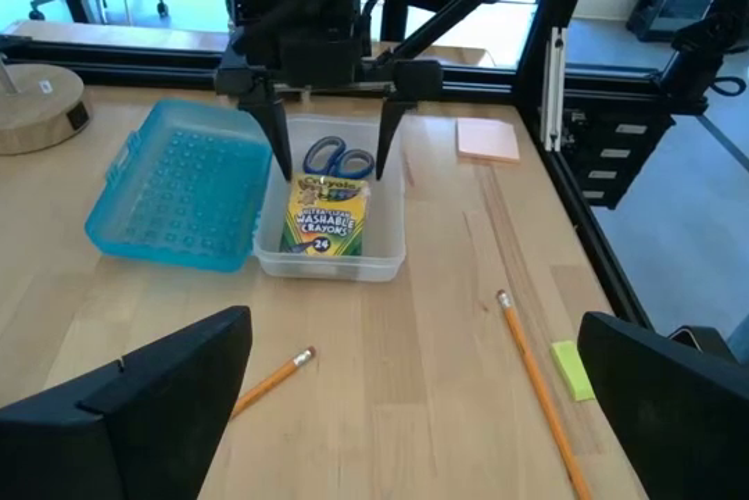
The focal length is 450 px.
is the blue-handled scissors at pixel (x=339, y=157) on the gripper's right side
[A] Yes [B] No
B
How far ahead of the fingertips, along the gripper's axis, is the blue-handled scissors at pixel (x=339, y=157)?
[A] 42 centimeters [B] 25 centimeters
A
